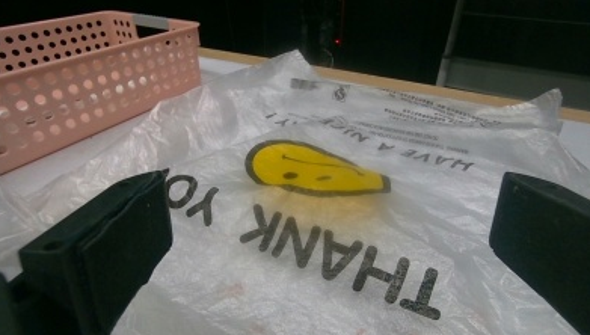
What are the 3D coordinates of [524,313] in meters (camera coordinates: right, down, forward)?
(0.121, 0.077, 0.167)

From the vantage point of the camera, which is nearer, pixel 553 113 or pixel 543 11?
pixel 553 113

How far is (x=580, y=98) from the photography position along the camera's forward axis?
1.33 metres

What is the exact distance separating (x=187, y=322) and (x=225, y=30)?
1.56 meters

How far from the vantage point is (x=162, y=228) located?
8.2cm

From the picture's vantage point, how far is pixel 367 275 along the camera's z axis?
0.19m

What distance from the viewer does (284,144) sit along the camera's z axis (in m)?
0.30

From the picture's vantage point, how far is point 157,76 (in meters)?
0.40

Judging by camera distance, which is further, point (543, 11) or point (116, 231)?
point (543, 11)

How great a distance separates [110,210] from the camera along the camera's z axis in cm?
6.6

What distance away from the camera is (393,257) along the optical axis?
20.4 cm

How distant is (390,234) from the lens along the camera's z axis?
218mm

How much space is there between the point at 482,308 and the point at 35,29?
1.929ft

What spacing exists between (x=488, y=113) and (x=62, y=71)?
395 millimetres

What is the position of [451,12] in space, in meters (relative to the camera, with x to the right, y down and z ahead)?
(0.723, -0.713, 1.495)

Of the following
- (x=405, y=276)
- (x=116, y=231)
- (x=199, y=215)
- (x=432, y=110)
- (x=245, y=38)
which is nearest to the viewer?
(x=116, y=231)

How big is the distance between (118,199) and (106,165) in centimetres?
27.0

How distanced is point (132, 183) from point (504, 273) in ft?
0.65

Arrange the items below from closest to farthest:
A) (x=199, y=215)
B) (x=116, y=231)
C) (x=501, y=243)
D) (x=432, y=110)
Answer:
(x=116, y=231), (x=501, y=243), (x=199, y=215), (x=432, y=110)

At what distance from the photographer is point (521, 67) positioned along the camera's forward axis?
1395 mm

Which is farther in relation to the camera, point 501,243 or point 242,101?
point 242,101

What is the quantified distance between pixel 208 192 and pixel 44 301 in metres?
0.20

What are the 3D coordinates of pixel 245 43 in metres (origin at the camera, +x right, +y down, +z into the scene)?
(-0.242, -0.607, 1.613)
